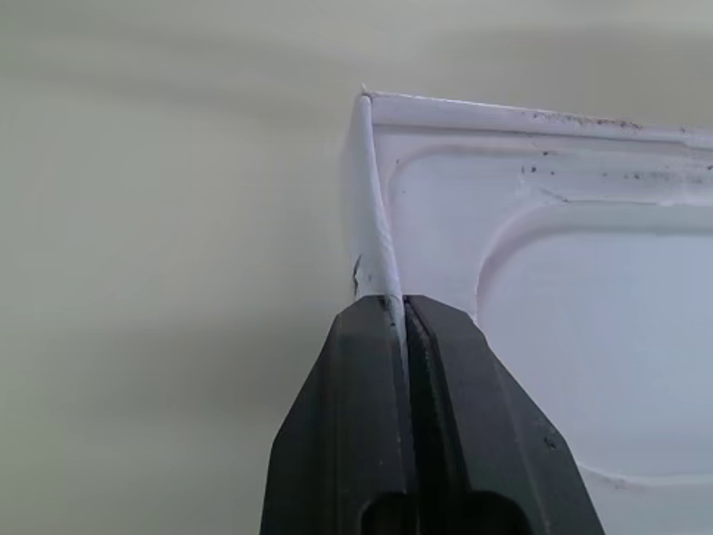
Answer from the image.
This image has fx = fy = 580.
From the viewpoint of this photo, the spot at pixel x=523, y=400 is 7 centimetres away.
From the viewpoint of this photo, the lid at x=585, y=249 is 12 centimetres away.
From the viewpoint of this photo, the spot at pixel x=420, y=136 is 12 centimetres away.
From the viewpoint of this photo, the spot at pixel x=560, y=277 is 12 centimetres away.
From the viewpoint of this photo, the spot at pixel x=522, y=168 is 12 centimetres away.
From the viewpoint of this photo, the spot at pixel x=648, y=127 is 13 centimetres away.
